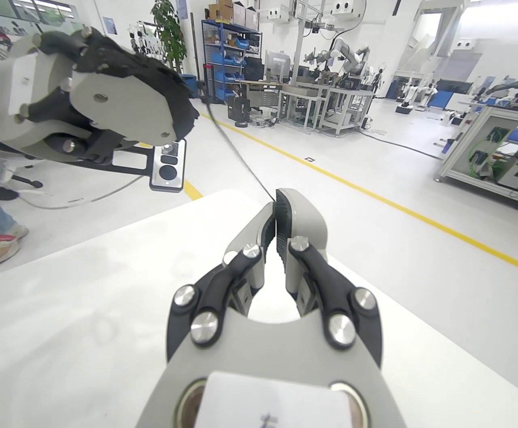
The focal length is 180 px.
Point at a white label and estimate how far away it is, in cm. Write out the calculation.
Position in the image: (279, 405)
Edges: (201, 399), (350, 399)
Apparent span = 350 - 201 = 149 px
Real span ~ 3.5 cm
Depth = focal length * real span / apparent span = 180 * 3.5 / 149 = 4.2 cm
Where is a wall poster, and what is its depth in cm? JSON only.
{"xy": [108, 24], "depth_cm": 449.9}
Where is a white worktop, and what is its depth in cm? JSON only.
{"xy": [101, 283], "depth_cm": 31.6}
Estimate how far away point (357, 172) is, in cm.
237.9
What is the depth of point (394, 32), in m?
4.653
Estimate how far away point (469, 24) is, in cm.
405.6
